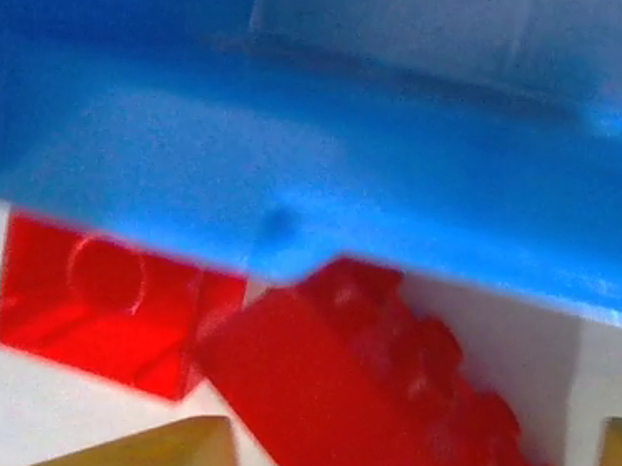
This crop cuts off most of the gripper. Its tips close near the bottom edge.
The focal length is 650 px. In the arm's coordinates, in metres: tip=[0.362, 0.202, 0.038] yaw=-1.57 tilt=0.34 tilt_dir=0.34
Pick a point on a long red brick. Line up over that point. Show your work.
Long red brick: at (397, 465)
Going straight down, the gripper lands at: (419, 448)
Error right in the picture ~ -0.002 m
Error up in the picture ~ 0.002 m
Picture right, in the arm's axes = (cos(yaw), sin(yaw)) = (cos(-1.57), sin(-1.57)) = (0.001, -1.000)
Picture up, in the arm's axes = (-sin(yaw), cos(yaw)) = (1.000, 0.001)
Move = error right * picture right + error up * picture up = -0.002 * (0.001, -1.000) + 0.002 * (1.000, 0.001) = (0.002, 0.002) m
Target = tip + move = (0.362, 0.202) + (0.002, 0.002) = (0.364, 0.204) m
Length of the move = sqrt(0.002**2 + 0.002**2) = 0.003 m
Lined up before moving (within 0.02 m)? 0.003 < 0.02, so yes
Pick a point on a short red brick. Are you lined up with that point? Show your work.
Short red brick: at (106, 307)
Going straight down, the gripper lands at: (419, 448)
Error right in the picture ~ -0.046 m
Error up in the picture ~ 0.019 m
Picture right, in the arm's axes = (cos(yaw), sin(yaw)) = (cos(-1.57), sin(-1.57)) = (0.001, -1.000)
Picture up, in the arm's axes = (-sin(yaw), cos(yaw)) = (1.000, 0.001)
Move = error right * picture right + error up * picture up = -0.046 * (0.001, -1.000) + 0.019 * (1.000, 0.001) = (0.019, 0.046) m
Target = tip + move = (0.362, 0.202) + (0.019, 0.046) = (0.381, 0.248) m
Length of the move = sqrt(0.019**2 + 0.046**2) = 0.050 m
Lined up (within 0.02 m)? 0.050 >= 0.02, so no
